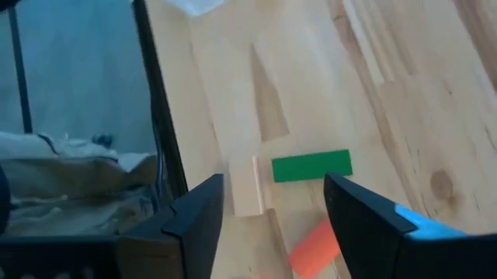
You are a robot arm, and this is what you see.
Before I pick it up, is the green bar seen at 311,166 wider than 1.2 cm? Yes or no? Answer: yes
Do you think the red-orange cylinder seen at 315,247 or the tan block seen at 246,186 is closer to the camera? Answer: Looks like the red-orange cylinder.
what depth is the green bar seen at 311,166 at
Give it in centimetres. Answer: Roughly 25 cm from the viewpoint.
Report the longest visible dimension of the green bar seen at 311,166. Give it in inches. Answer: I make the green bar seen at 311,166 about 3 in.
